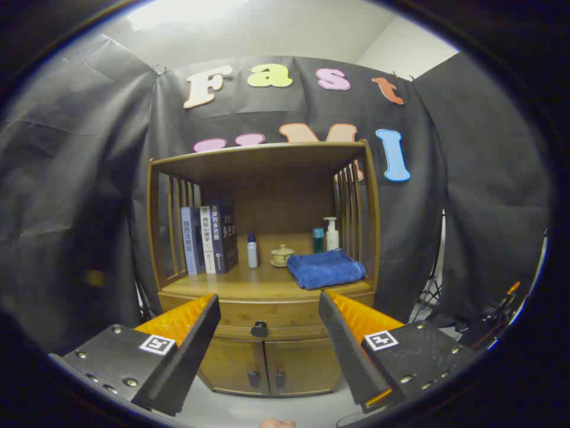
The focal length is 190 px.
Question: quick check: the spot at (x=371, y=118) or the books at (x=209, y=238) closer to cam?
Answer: books at (x=209, y=238)

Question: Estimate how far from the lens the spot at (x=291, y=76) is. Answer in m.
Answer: 0.762

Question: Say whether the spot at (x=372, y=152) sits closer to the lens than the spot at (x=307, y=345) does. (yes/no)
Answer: no

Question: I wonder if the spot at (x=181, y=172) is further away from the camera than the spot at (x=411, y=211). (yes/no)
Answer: no

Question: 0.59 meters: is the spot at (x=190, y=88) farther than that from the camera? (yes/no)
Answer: yes

